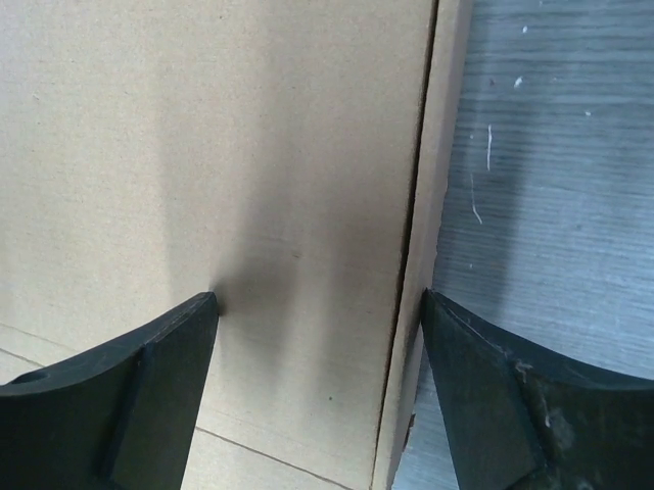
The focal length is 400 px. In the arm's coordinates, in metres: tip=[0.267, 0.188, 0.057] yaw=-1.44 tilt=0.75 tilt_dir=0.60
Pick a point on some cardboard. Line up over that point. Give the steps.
Cardboard: pixel (226, 147)
Going straight down, the gripper lands at: (315, 297)
Gap right in the picture: about -0.027 m
Gap up in the picture: about 0.054 m
Picture right, in the arm's axes = (cos(yaw), sin(yaw)) = (cos(-1.44), sin(-1.44)) = (0.130, -0.991)
Picture up, in the arm's axes = (-sin(yaw), cos(yaw)) = (0.991, 0.130)
Move = gap right * picture right + gap up * picture up = -0.027 * (0.130, -0.991) + 0.054 * (0.991, 0.130) = (0.050, 0.034) m
New position = tip + move = (0.267, 0.188) + (0.050, 0.034) = (0.317, 0.222) m
Distance to move = sqrt(0.050^2 + 0.034^2) = 0.060 m
Already lined up (within 0.02 m)? 0.060 >= 0.02, so no
